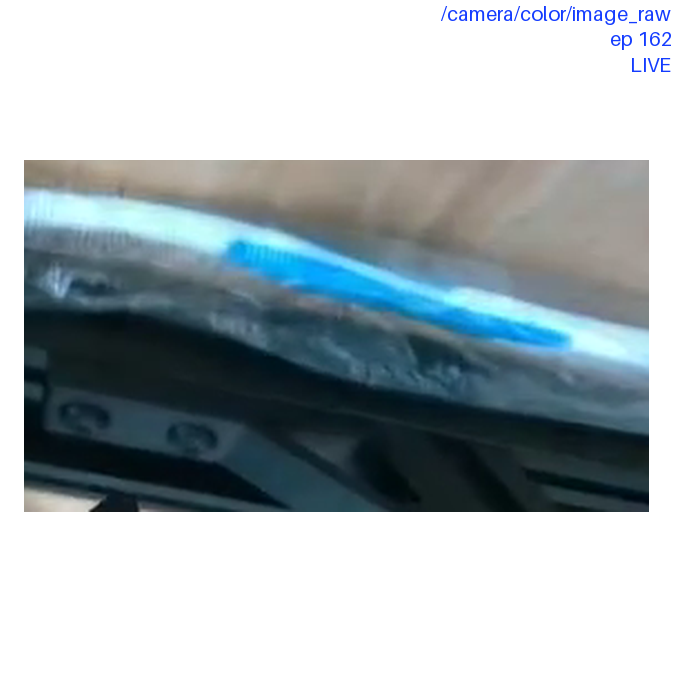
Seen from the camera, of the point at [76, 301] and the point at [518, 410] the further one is the point at [518, 410].
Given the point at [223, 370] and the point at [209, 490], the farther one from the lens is the point at [209, 490].
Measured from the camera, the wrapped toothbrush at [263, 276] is 0.117 m away.
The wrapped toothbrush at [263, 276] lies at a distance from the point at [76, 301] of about 0.031 m.
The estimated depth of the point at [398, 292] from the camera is 0.123 m.
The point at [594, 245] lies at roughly 0.126 m from the camera.
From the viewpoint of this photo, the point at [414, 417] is 0.134 m away.
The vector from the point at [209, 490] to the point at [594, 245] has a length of 0.099 m.
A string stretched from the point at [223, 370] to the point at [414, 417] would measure 0.036 m.
